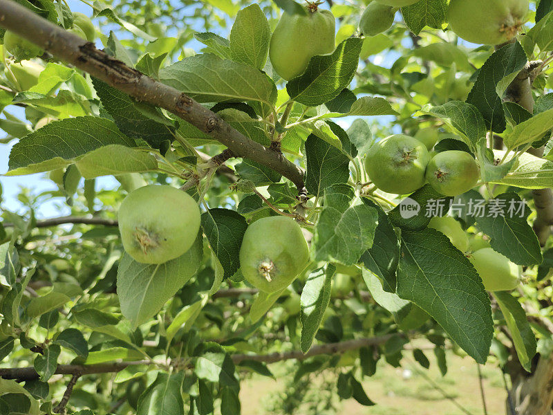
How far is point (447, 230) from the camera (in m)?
0.245
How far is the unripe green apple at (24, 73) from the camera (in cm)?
34.2
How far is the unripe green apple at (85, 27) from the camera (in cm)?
35.0
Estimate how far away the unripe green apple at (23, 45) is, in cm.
26.7
